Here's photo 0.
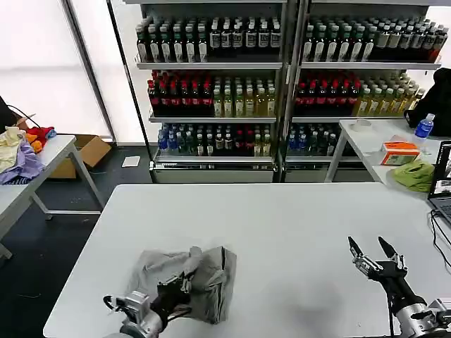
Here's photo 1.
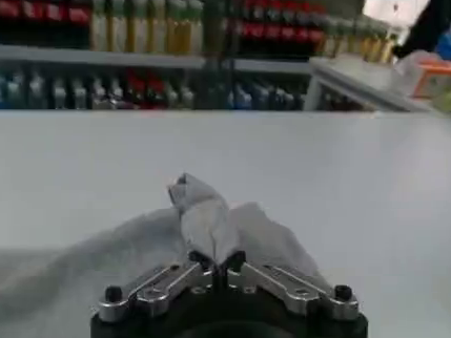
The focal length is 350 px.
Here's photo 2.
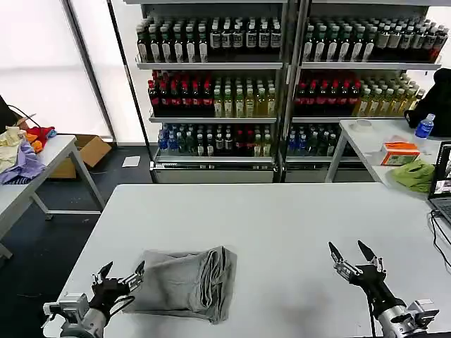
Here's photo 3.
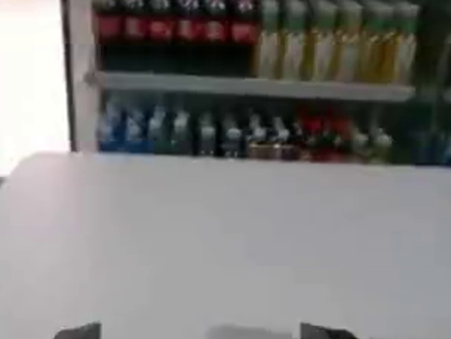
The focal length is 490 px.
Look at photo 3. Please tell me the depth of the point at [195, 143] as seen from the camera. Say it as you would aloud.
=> one hundred forty-three centimetres
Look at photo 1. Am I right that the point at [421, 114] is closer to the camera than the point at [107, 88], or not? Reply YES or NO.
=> YES
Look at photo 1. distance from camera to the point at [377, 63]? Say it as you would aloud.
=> one hundred forty-five centimetres
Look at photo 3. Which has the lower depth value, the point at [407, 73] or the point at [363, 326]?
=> the point at [363, 326]
